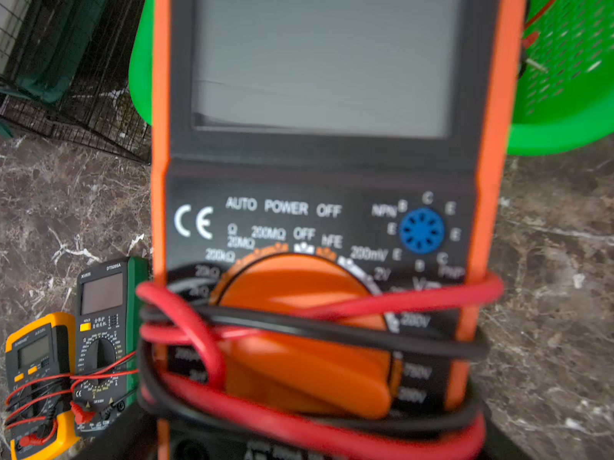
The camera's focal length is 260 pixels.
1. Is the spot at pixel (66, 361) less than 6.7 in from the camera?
nope
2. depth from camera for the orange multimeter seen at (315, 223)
about 2.2 in
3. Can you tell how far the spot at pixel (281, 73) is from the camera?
about 2.3 in
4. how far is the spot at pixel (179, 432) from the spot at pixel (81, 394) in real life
about 12.7 in
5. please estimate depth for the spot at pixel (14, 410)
about 10.6 in
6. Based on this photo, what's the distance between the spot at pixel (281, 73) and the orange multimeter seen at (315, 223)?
about 1.3 in
